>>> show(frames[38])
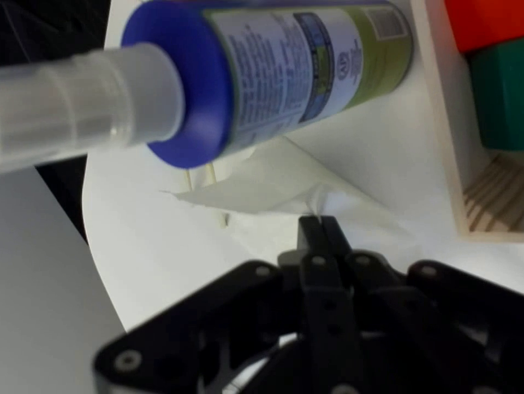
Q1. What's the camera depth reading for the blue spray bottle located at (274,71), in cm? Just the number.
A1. 12.3

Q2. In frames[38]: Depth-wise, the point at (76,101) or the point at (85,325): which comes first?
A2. point at (76,101)

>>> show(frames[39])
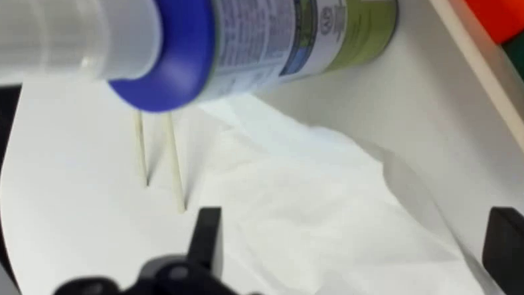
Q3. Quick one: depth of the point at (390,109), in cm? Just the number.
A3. 25.1

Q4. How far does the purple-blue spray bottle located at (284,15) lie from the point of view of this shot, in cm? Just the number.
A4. 15.6

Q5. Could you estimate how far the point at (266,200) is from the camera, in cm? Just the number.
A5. 31.2

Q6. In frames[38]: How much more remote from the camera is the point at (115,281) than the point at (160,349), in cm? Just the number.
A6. 45.9

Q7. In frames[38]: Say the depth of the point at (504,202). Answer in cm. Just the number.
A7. 16.1

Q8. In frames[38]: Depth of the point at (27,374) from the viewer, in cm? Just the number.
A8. 215.8

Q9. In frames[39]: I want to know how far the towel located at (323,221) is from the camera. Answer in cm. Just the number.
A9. 29.1

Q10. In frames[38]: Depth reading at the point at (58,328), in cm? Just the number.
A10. 236.8

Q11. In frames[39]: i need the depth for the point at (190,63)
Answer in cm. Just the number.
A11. 13.2

